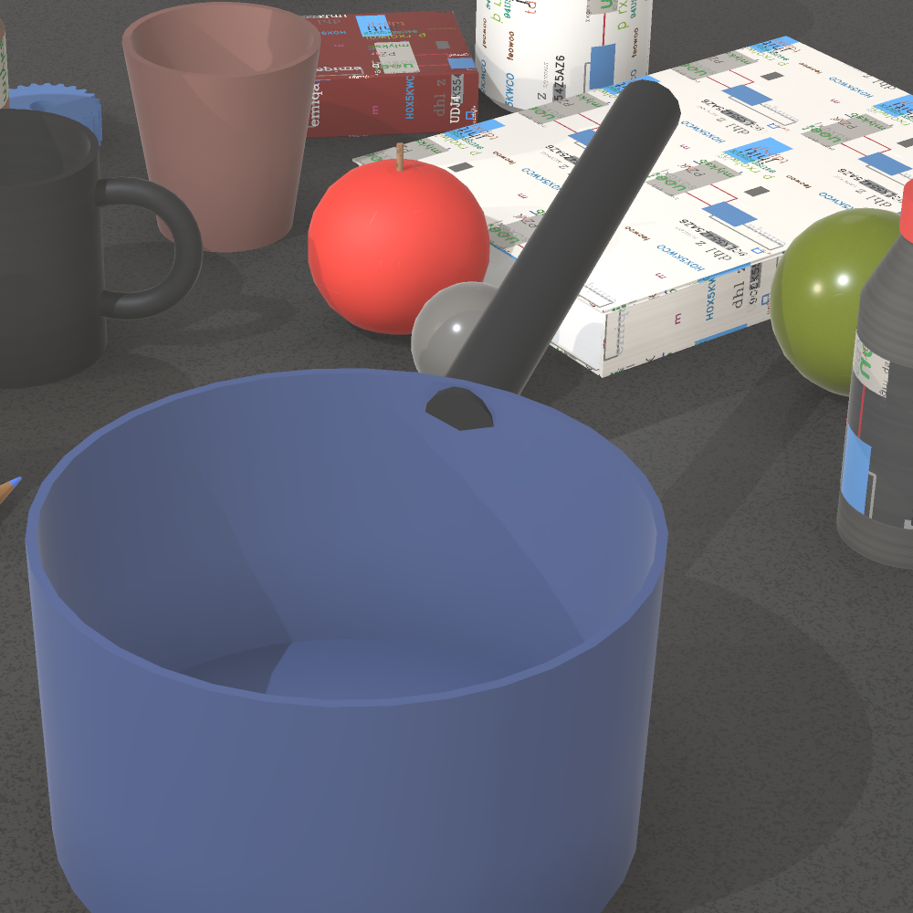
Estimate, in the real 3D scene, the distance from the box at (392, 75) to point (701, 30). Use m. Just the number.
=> 0.189
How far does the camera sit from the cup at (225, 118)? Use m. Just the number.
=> 1.080
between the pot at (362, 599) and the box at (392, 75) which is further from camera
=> box
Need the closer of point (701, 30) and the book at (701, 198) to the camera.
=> book at (701, 198)
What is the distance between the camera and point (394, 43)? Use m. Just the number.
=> 1.232
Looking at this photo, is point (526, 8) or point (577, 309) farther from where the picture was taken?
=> point (526, 8)
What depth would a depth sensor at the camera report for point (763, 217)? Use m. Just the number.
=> 1.094
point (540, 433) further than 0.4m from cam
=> Yep
